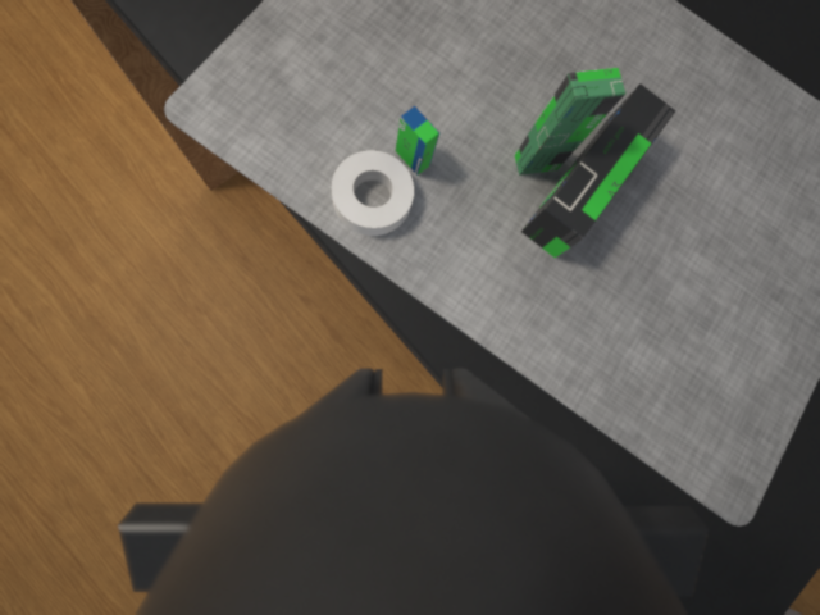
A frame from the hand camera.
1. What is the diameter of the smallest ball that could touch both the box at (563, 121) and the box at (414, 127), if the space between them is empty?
Approximately 3.0 inches
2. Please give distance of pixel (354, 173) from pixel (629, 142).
Approximately 8.6 inches
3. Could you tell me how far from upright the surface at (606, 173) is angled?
Approximately 90°
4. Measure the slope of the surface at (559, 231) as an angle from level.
Approximately 90°
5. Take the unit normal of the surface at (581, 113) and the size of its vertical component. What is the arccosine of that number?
Approximately 90°
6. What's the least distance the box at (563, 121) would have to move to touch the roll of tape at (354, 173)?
Approximately 3.9 inches
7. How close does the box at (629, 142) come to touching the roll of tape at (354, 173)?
Approximately 3.8 inches
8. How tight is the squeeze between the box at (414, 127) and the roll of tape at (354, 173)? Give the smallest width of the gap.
Approximately 0.4 inches
